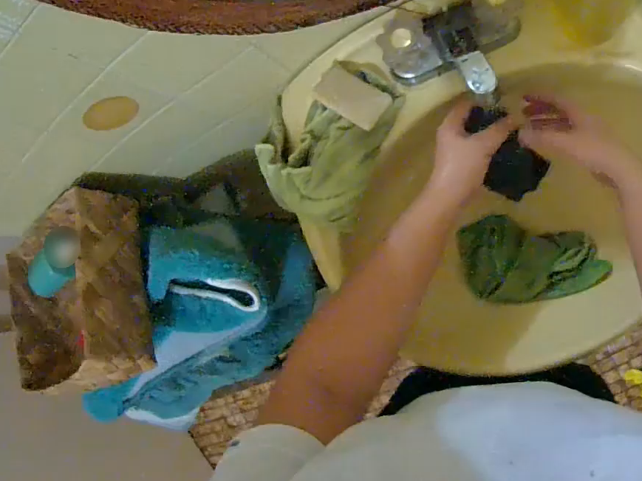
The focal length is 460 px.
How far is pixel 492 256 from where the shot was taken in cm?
52.3

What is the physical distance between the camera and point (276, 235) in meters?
0.69

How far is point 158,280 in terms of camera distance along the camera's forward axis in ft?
1.94

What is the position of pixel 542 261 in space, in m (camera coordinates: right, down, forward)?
(0.258, 0.029, 0.488)

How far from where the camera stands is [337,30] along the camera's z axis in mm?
456

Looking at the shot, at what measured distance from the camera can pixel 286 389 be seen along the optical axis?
38.9 centimetres

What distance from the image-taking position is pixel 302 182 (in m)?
0.45

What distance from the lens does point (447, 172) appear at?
411 millimetres

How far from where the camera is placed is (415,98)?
1.532 ft

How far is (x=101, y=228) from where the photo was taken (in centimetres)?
55.0
